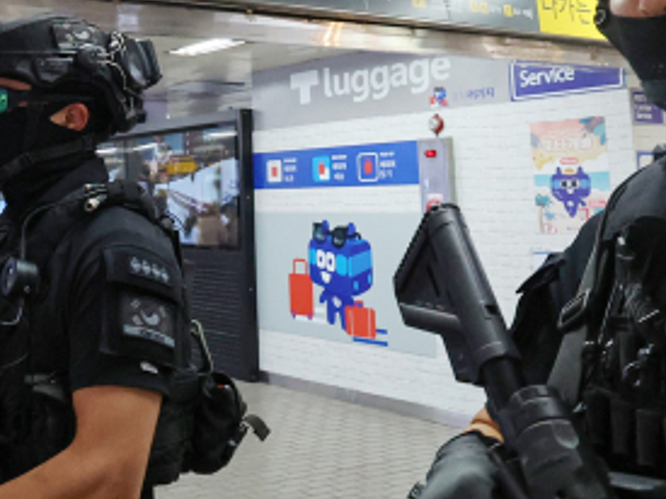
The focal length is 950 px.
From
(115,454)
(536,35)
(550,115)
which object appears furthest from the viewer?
(550,115)

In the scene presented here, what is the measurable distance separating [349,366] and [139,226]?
18.3 ft

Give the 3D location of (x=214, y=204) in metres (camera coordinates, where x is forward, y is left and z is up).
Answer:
(8.61, 1.02, 0.40)

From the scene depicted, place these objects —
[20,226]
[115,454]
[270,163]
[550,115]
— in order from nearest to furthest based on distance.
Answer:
[115,454] → [20,226] → [550,115] → [270,163]

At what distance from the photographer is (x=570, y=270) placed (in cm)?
107

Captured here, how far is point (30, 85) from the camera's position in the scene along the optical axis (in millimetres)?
1957

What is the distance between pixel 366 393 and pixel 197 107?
357 cm

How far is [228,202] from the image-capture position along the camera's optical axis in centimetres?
841

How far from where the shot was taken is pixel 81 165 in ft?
6.57

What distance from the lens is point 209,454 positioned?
1910mm

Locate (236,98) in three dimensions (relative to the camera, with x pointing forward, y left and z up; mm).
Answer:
(8682, 844, 1356)

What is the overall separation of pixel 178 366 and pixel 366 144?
545cm

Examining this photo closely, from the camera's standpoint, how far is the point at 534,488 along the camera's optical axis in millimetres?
761

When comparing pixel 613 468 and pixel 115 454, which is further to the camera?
pixel 115 454

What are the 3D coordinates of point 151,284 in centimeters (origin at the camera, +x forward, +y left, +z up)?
(168, 30, -6)

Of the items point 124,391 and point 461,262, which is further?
point 124,391

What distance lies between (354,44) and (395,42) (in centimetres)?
22

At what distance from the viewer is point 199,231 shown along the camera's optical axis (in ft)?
28.9

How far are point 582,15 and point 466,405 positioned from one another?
2.76 meters

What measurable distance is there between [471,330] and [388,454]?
16.6ft

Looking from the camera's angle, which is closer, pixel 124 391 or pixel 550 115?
pixel 124 391

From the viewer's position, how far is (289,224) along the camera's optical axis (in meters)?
7.85

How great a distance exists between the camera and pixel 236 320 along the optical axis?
334 inches
